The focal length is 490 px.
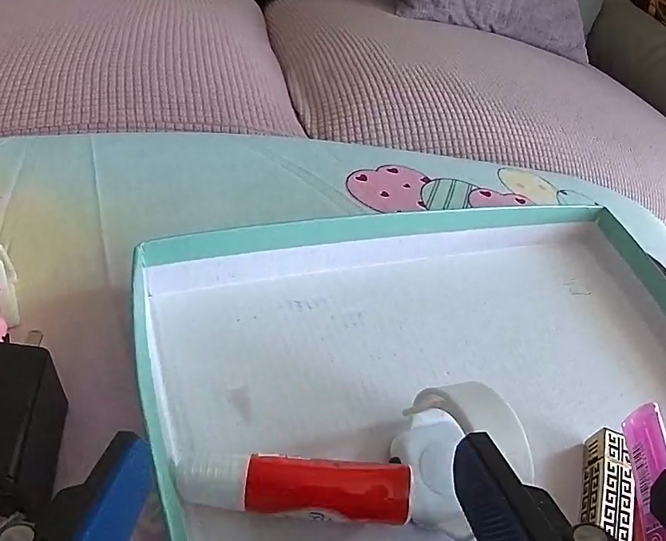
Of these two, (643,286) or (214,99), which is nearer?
(643,286)

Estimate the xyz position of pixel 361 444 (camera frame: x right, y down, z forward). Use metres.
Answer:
(0.011, 0.065, 0.177)

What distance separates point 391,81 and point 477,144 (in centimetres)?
10.4

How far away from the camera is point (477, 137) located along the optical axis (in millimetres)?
438

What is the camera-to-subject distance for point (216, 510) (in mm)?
147

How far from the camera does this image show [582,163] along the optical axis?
18.60 inches

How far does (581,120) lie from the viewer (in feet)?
1.71

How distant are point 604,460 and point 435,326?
100 millimetres

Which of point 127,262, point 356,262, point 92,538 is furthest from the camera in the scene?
point 356,262

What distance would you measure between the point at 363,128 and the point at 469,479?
0.36 metres

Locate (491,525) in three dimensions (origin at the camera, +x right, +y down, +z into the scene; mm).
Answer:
(34, 52, 89)

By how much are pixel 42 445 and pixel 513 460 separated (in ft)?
0.49

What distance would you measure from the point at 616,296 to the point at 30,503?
32.4 cm

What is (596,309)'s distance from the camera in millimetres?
264

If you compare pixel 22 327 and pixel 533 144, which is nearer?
pixel 22 327

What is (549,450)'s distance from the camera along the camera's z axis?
19.0 cm

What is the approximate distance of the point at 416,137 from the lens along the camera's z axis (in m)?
0.42

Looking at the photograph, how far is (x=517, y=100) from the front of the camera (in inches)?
19.30

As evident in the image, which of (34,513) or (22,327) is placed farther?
(22,327)

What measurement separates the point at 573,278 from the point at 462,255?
7.9 cm

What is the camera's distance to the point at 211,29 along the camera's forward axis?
0.49 m

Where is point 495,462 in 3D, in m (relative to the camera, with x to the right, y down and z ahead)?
(0.036, 0.041, 0.097)

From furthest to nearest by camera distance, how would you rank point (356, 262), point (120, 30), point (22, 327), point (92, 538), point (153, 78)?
1. point (120, 30)
2. point (153, 78)
3. point (356, 262)
4. point (22, 327)
5. point (92, 538)
